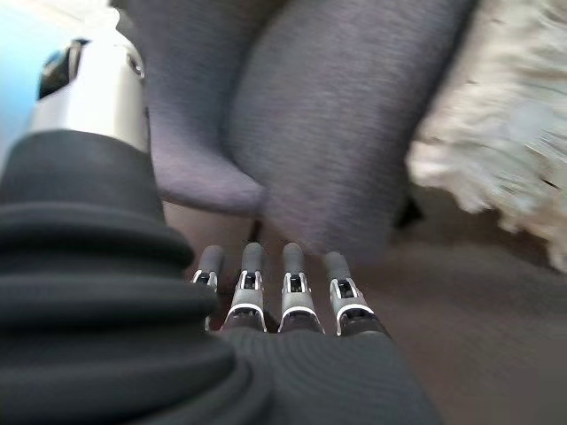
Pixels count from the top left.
| closer to camera (the spot at (x=217, y=165) vs the spot at (x=128, y=235)) | the spot at (x=128, y=235) |
| depth reading for the spot at (x=213, y=142) | 25 in |
| spatial distance the spot at (x=217, y=165) to the spot at (x=388, y=260) | 22 in |
| distance from camera to the spot at (x=184, y=190) | 20 in |
| depth of the spot at (x=387, y=211) | 18 in |
| depth to the spot at (x=388, y=260) | 30 in |
